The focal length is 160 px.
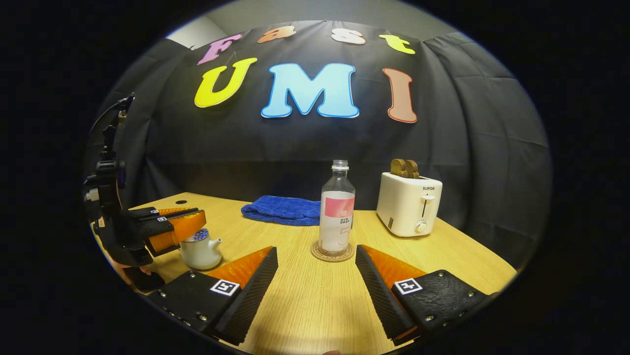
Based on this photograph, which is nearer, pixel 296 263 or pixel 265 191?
pixel 296 263

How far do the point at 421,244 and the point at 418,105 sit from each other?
608mm

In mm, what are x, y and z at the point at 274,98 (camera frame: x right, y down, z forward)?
(-155, -347, 492)

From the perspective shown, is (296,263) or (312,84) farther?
(312,84)

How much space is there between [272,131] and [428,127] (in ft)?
2.080

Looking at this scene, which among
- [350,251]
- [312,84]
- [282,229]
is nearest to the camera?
[350,251]

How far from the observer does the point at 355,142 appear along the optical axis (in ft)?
1.693

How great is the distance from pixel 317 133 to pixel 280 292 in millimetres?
505

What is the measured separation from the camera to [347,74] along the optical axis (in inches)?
18.99

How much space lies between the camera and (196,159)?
552mm

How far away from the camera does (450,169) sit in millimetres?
515

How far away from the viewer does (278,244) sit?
296 mm

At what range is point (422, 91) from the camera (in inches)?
18.96

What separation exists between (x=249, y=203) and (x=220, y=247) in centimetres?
32.2

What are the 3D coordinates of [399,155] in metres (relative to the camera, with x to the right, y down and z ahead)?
(0.312, -0.110, 0.523)

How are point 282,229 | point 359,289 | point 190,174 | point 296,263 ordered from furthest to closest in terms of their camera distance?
point 190,174 > point 282,229 > point 296,263 > point 359,289

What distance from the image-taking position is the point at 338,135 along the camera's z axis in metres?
0.513

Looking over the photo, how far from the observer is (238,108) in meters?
0.499

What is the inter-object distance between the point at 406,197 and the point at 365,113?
37.7 cm

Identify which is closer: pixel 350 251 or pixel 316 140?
pixel 350 251

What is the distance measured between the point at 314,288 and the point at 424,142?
661mm

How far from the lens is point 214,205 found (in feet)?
1.606

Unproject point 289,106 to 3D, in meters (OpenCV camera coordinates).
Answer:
(-0.095, -0.303, 0.498)
